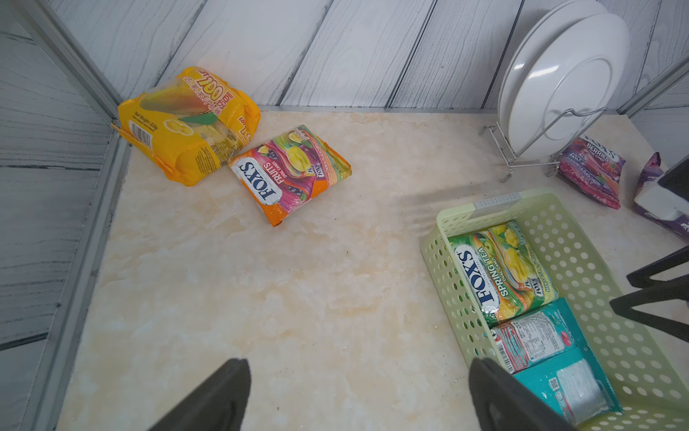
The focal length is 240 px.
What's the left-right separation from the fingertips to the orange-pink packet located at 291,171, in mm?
97 millimeters to the left
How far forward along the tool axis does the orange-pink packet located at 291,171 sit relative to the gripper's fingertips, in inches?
approximately 12.4 inches
